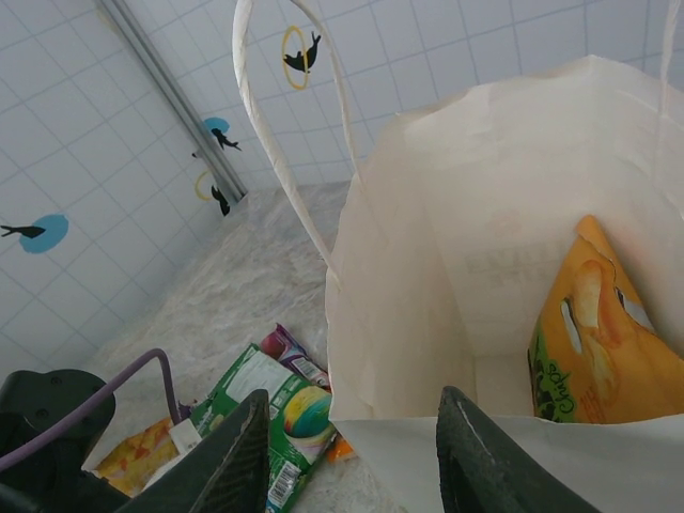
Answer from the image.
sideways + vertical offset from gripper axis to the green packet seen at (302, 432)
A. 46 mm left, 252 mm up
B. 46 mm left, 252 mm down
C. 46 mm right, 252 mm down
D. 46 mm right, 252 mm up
B
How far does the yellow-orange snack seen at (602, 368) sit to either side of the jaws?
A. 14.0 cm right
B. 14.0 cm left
A
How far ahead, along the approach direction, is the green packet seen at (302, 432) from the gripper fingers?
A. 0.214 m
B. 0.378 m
A
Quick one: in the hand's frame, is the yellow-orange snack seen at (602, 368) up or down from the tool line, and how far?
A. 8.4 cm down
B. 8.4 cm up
A
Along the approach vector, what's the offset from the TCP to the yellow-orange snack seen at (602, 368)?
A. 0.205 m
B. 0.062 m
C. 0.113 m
C
